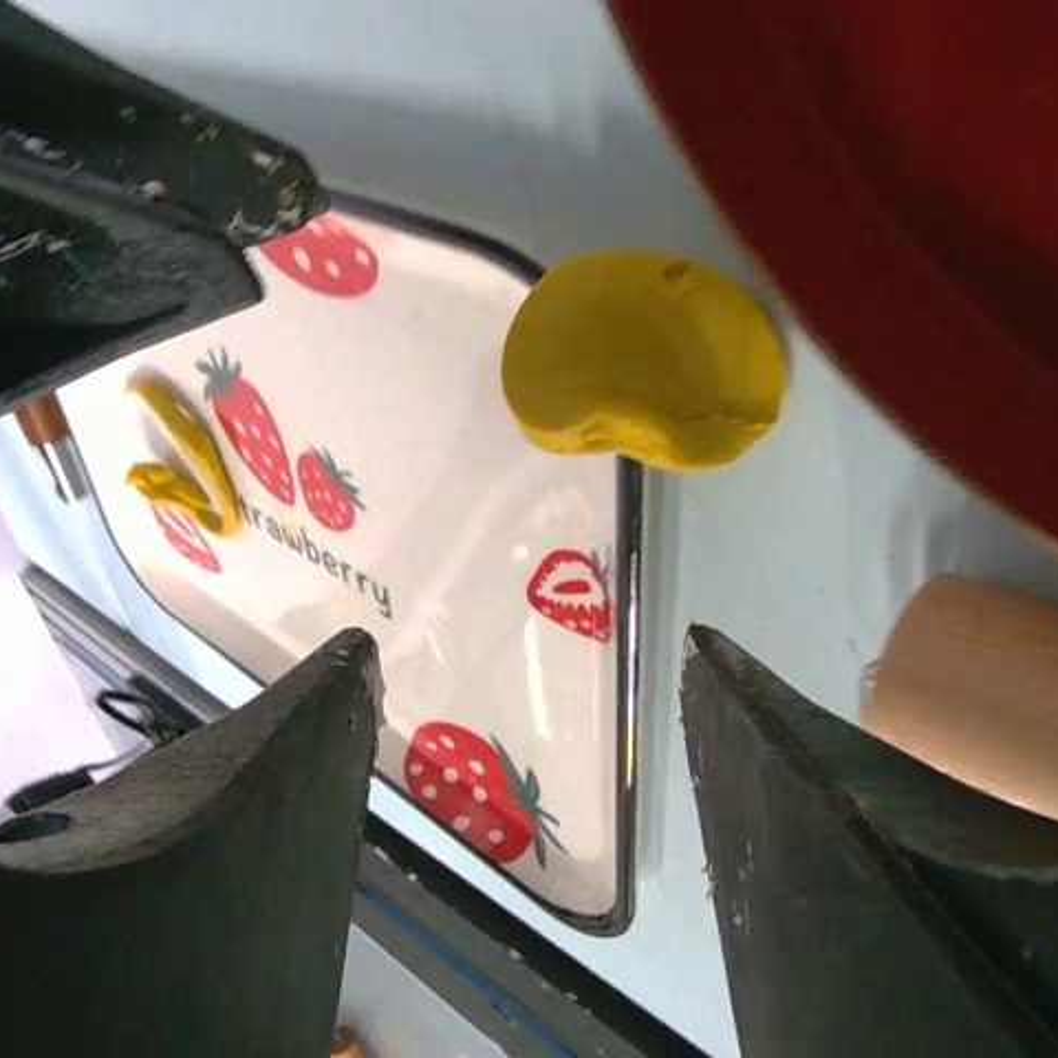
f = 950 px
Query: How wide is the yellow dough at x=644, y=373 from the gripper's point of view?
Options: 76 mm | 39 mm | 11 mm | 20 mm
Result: 39 mm
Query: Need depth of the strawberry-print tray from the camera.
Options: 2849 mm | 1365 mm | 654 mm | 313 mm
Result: 313 mm
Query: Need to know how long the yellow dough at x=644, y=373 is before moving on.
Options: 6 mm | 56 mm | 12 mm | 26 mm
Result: 56 mm
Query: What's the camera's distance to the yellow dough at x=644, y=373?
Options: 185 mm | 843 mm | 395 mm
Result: 185 mm
